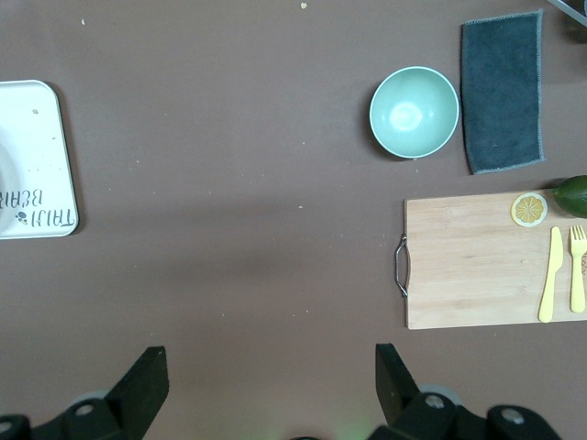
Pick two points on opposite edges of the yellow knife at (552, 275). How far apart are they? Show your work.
Physical size ≈ 16.7 cm
Opposite edges: (545, 322), (559, 230)
Apparent size = √((559 - 545)² + (322 - 230)²) = 93 px
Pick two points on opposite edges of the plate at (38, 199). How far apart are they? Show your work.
Physical size ≈ 27.1 cm
Opposite edges: (38, 81), (38, 236)
Apparent size = 236 - 81 = 155 px
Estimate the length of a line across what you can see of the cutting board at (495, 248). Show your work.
Physical size ≈ 23.4 cm
Opposite edges: (494, 194), (498, 323)
Apparent size = √((498 - 494)² + (323 - 194)²) = 129 px
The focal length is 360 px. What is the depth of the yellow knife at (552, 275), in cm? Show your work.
Depth = focal length · physical size / apparent size = 360 · 16.7 / 93 = 64.6 cm
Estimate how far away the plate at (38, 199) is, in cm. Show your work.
Depth = focal length · physical size / apparent size = 360 · 27.1 / 155 = 62.9 cm
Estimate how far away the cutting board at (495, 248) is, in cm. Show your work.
Depth = focal length · physical size / apparent size = 360 · 23.4 / 129 = 65.3 cm
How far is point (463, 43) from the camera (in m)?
0.56
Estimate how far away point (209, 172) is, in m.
0.61
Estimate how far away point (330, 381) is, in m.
0.68
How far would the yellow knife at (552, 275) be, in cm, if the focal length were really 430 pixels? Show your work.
Depth = focal length · physical size / apparent size = 430 · 16.7 / 93 = 77.2 cm
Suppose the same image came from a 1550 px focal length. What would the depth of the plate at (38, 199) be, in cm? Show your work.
Depth = focal length · physical size / apparent size = 1550 · 27.1 / 155 = 271.0 cm
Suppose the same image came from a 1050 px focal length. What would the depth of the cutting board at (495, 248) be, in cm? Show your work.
Depth = focal length · physical size / apparent size = 1050 · 23.4 / 129 = 190.5 cm
